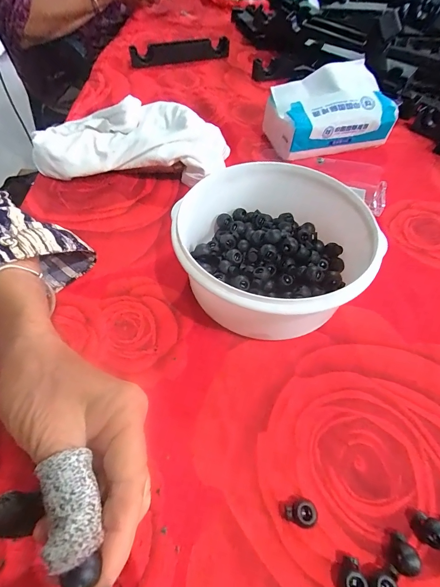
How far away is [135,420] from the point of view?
6.53 inches

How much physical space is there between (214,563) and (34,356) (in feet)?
0.533

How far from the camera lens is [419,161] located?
1.439ft

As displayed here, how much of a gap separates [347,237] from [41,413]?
267mm

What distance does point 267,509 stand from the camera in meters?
0.201

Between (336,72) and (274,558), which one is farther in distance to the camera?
(336,72)

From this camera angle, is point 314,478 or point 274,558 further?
point 314,478

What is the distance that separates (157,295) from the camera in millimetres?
296

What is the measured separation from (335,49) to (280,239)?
469mm

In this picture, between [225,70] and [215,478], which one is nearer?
[215,478]

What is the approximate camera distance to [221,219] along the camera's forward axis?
12.45 inches

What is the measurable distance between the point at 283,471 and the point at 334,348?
0.349 feet

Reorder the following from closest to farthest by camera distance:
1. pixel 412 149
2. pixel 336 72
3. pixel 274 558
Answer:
pixel 274 558, pixel 336 72, pixel 412 149

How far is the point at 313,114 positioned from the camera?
39.3 centimetres

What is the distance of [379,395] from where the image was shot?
0.243 m

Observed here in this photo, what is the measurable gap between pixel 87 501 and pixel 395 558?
18.0 centimetres

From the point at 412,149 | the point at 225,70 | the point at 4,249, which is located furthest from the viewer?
the point at 225,70

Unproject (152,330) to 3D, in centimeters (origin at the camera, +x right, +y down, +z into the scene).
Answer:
(-6.0, 3.3, 27.6)

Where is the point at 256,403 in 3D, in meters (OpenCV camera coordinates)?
(0.028, 0.085, 0.240)

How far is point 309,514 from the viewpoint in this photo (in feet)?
0.631

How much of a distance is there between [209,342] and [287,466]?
0.361 ft

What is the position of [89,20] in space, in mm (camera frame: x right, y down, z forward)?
(-280, -585, 663)

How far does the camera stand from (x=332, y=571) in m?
0.184
